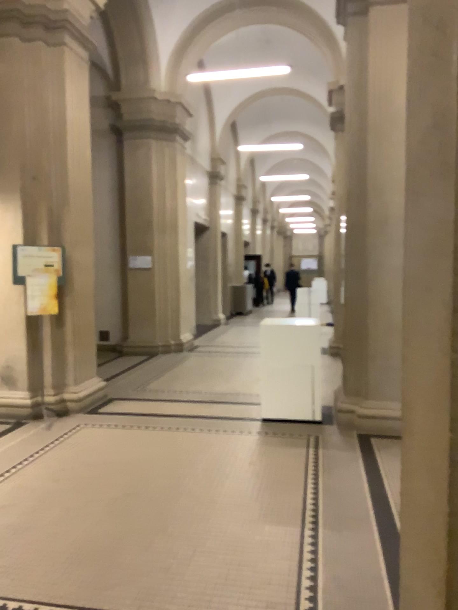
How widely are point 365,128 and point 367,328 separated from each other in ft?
6.38

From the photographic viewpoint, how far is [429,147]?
1044mm

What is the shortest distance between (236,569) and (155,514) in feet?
2.46

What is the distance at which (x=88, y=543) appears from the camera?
2797 millimetres

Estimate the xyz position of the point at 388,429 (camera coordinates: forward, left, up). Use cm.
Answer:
(448, -144, -117)

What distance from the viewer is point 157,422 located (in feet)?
16.2

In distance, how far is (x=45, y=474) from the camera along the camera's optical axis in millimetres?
3715

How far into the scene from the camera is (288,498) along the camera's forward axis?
3.31 m

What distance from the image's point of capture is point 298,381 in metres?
4.98

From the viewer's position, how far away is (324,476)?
144 inches

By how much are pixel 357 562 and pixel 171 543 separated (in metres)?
1.01

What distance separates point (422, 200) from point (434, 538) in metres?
0.72

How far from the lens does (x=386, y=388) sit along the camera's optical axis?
184 inches

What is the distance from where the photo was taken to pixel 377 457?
4043 mm

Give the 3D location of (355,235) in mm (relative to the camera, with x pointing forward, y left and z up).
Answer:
(4871, -1242, 609)

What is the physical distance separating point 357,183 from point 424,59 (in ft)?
12.7

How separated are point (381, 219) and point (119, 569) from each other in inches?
141

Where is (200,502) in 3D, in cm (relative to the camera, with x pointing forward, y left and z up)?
(326, 18, -133)
